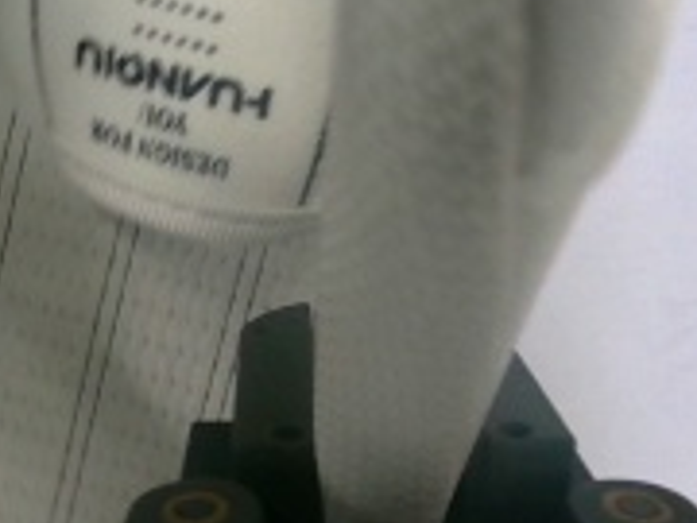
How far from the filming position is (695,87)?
0.455ft

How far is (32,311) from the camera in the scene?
138 millimetres

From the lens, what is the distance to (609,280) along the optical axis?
5.66 inches

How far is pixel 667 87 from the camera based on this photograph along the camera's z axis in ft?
0.46

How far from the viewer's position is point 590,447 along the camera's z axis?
0.15 m

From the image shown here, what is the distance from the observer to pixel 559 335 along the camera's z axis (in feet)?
0.48

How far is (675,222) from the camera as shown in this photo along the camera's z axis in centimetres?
14.2

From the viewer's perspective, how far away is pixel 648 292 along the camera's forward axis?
14.4 cm

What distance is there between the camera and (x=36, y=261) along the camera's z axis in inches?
5.33
